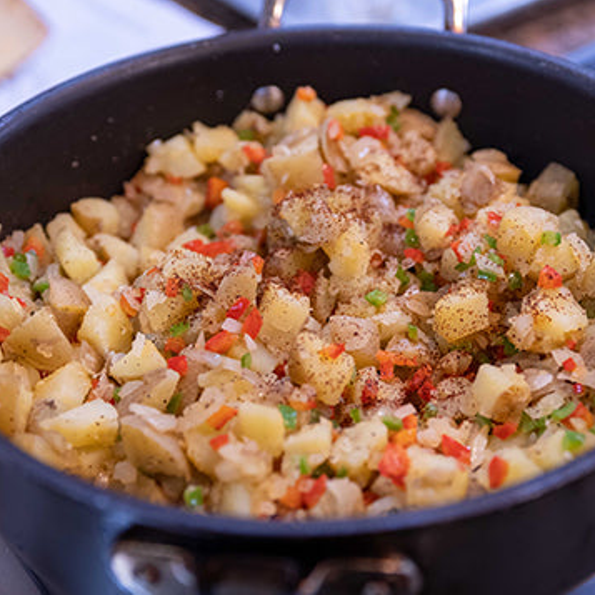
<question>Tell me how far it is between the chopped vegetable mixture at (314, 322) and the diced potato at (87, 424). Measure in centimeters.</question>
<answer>9.4 cm.</answer>
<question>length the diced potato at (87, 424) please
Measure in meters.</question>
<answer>0.024 m.</answer>
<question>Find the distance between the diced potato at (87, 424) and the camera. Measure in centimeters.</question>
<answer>46.8 cm.</answer>
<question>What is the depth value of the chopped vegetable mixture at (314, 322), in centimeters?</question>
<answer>52.1 cm.</answer>
